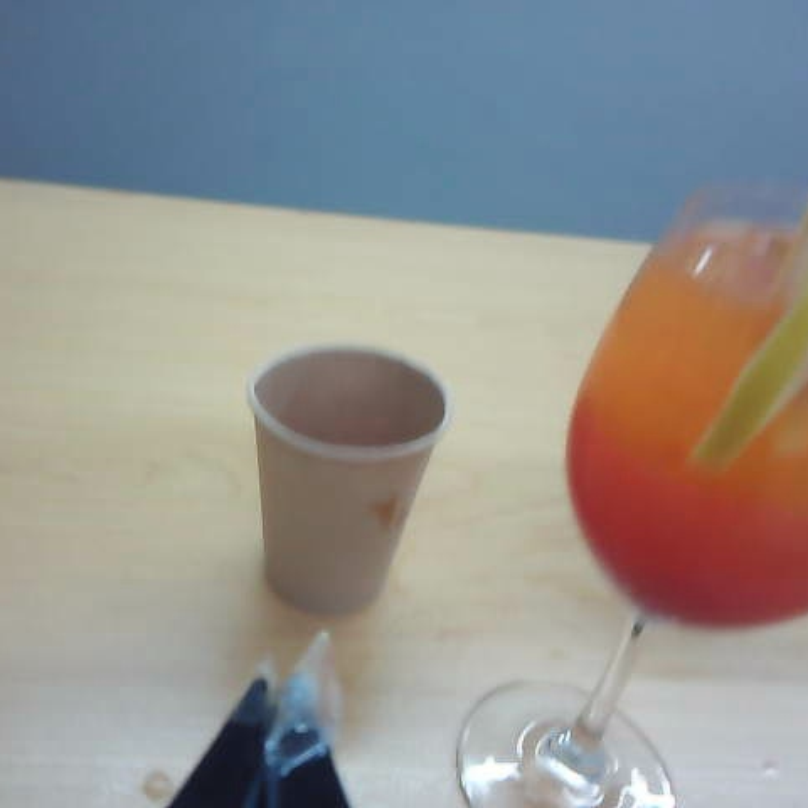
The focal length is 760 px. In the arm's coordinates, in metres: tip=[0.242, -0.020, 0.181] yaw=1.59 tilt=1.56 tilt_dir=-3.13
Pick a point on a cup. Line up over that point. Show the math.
Cup: pixel (352, 419)
Spot straight below the gripper: below the image
Offset right in the image ≈ 0.016 m
Offset up in the image ≈ 0.212 m
Image right, in the arm's axes = (cos(yaw), sin(yaw)) = (cos(1.59), sin(1.59)) = (-0.019, 1.000)
Image up, in the arm's axes = (-sin(yaw), cos(yaw)) = (-1.000, -0.019)
Move = offset right · image right + offset up · image up = 0.016 · (-0.019, 1.000) + 0.212 · (-1.000, -0.019) = (-0.212, 0.012) m
Target = tip + move = (0.242, -0.020) + (-0.212, 0.012) = (0.030, -0.008) m
Distance to move = √((-0.212)² + 0.012²) = 0.212 m
Already lined up (within 0.02 m)? 0.212 ≥ 0.02, so no
